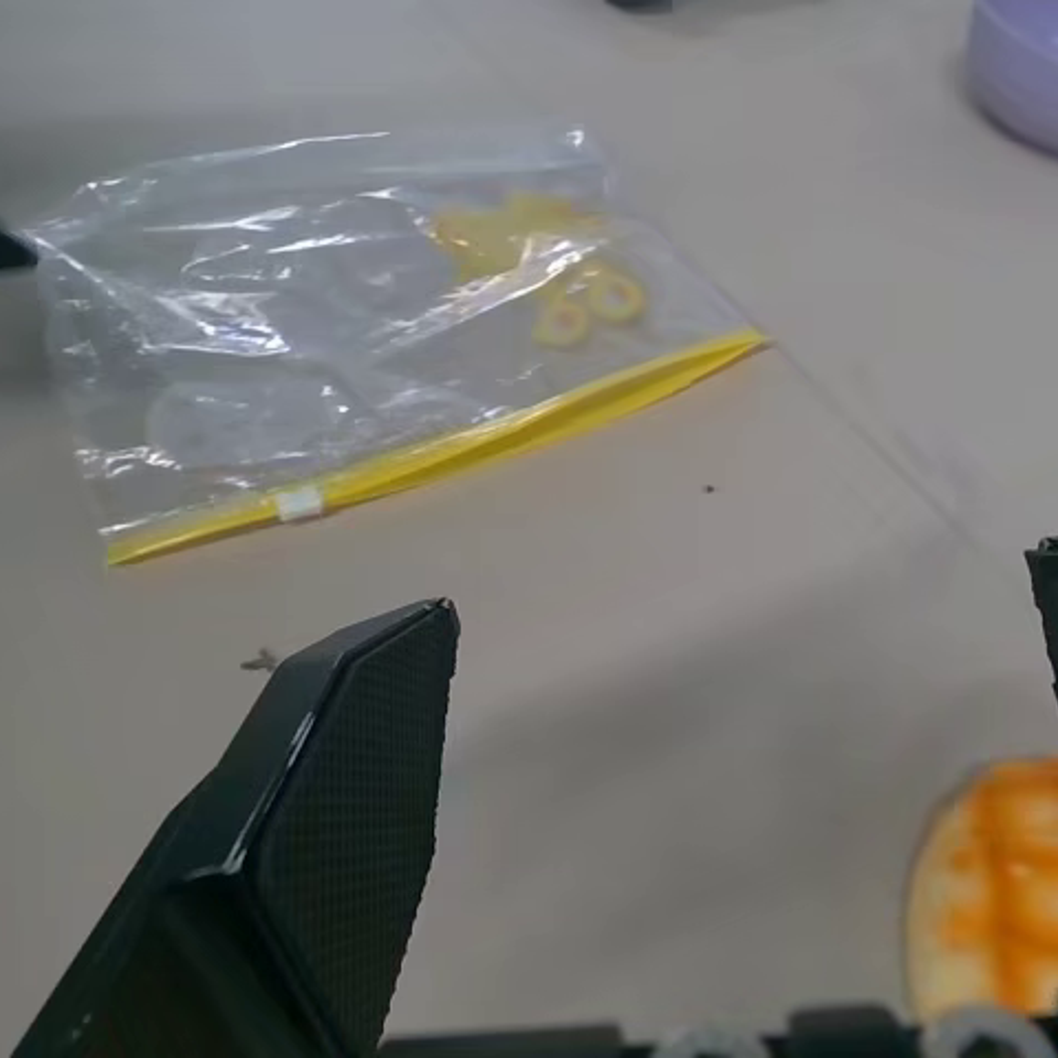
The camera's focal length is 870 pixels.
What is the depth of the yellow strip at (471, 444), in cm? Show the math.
Real span ≈ 20.3 cm
Endpoints: (109, 563), (752, 352)
Apparent span = √((752 − 109)² + (563 − 352)²) = 677 px
Depth = focal length × real span ÷ apparent span = 870 × 20.3 ÷ 677 = 26.1 cm
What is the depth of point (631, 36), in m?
0.436
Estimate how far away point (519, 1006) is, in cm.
16.5
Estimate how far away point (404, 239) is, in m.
0.301
